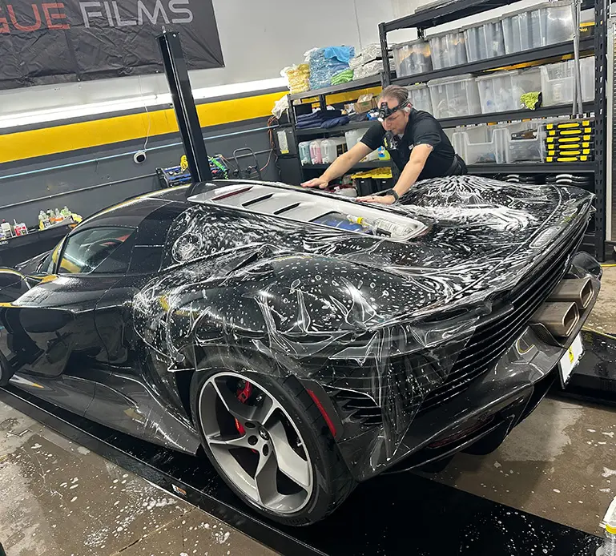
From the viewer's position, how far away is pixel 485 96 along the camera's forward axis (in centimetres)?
438

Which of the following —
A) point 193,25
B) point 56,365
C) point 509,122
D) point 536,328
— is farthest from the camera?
point 193,25

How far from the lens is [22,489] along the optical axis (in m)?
2.35

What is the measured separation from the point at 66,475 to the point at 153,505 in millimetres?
570

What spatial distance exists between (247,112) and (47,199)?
2.99m

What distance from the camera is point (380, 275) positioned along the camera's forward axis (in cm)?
151

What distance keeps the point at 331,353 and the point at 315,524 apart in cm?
75

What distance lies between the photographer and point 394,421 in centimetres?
134

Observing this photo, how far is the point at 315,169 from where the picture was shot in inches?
275

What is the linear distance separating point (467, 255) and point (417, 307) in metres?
0.42

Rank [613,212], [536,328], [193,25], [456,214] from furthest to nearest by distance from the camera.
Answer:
1. [193,25]
2. [613,212]
3. [456,214]
4. [536,328]

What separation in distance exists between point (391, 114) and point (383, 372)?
2750mm

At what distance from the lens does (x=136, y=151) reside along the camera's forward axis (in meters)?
6.47

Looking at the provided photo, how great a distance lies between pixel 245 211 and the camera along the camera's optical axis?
2.11 m

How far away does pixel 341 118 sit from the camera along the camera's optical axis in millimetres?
6176

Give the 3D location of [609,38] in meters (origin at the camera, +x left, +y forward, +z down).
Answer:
(-1.99, 3.42, -1.58)

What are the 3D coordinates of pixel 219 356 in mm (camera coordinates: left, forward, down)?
(273, 1591, 242)

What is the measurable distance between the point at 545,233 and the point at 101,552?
1.95m

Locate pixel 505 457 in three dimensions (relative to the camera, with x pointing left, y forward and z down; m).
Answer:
(-0.76, 2.00, 0.69)

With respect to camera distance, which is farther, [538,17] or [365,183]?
[365,183]

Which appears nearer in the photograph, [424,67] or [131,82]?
[424,67]

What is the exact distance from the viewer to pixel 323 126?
20.8 ft

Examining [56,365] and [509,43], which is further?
[509,43]
